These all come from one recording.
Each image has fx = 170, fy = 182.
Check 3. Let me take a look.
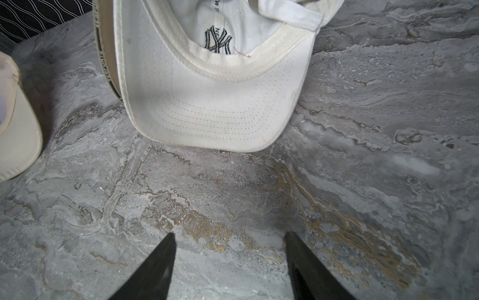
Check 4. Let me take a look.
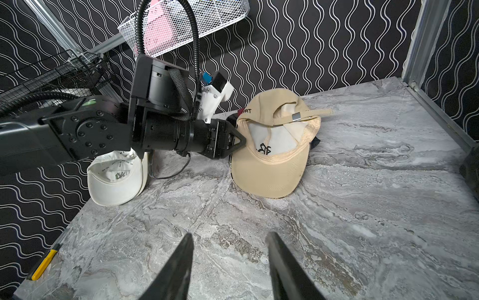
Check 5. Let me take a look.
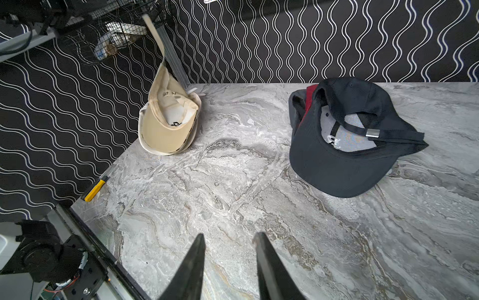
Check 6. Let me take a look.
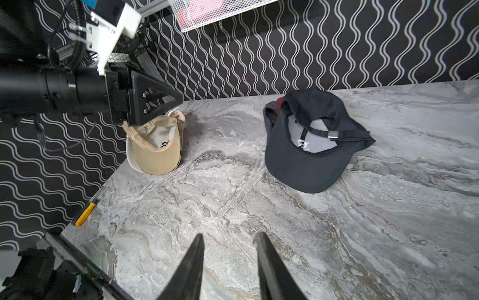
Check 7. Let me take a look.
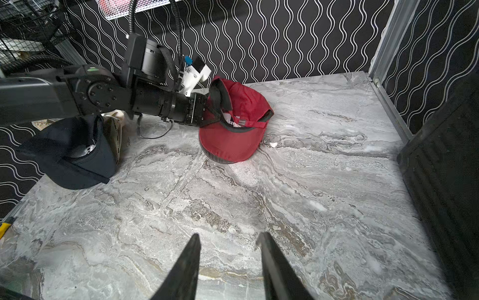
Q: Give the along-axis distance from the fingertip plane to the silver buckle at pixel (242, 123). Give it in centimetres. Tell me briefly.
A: That'd be 40.2 centimeters.
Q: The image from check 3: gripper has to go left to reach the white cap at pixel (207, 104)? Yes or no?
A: yes
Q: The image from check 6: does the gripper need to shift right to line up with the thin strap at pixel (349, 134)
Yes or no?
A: yes
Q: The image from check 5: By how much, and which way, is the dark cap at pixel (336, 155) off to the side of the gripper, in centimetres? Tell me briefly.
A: Around 21.3 centimeters to the right.
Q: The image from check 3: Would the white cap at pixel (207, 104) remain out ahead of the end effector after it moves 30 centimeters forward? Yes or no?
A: no
